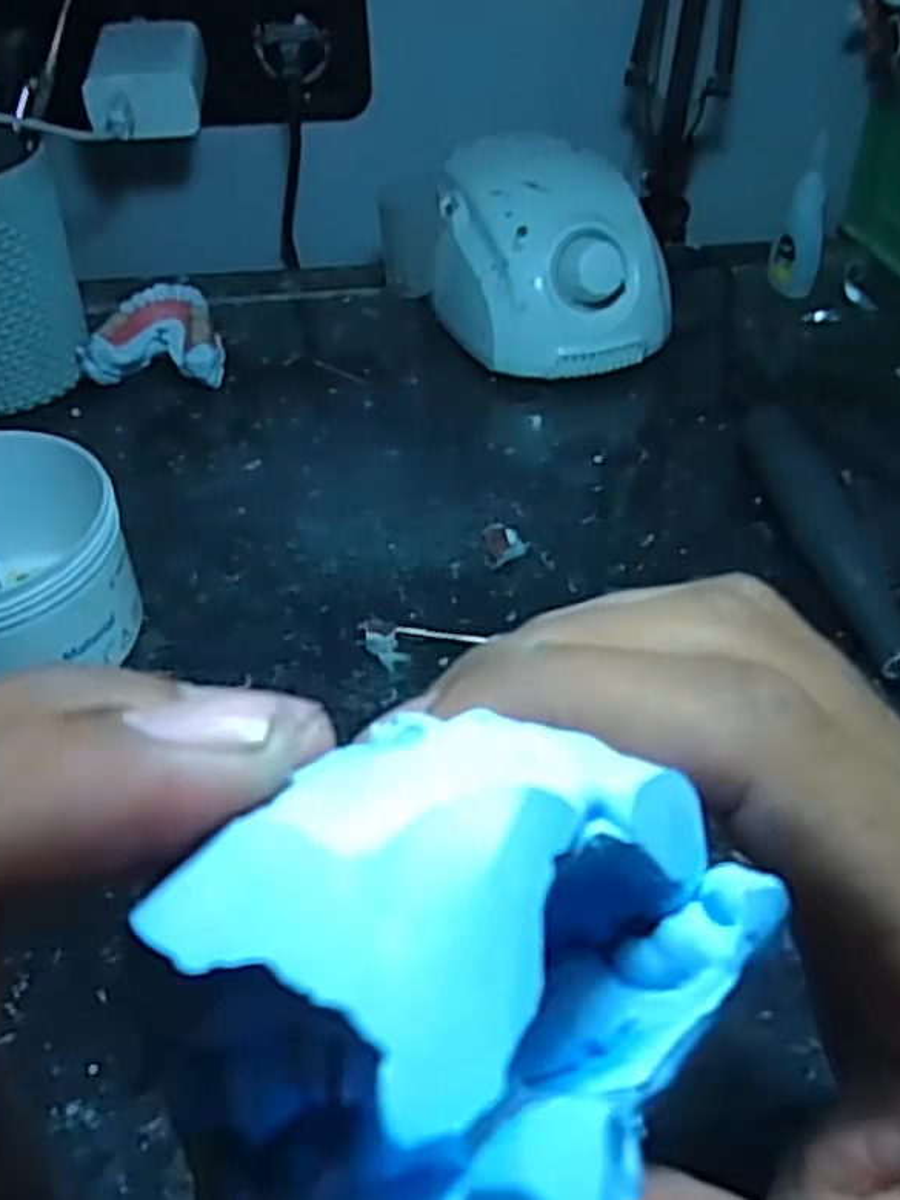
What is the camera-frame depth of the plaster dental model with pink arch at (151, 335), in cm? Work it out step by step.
Edge pixels: (78, 350), (225, 350)
True span parallel to the image plane ≈ 7.3 cm
Span in pixels = 225 - 78 = 147 px
Focal length ≈ 990 px
Distance = focal length × true span / span in pixels = 990 × 7.3 / 147 = 49.2 cm
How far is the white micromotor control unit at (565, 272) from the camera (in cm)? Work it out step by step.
Edge pixels: (546, 135), (546, 380)
True span parallel to the image plane ≈ 12.8 cm
Span in pixels = 380 - 135 = 245 px
Distance = focal length × true span / span in pixels = 990 × 12.8 / 245 = 51.7 cm
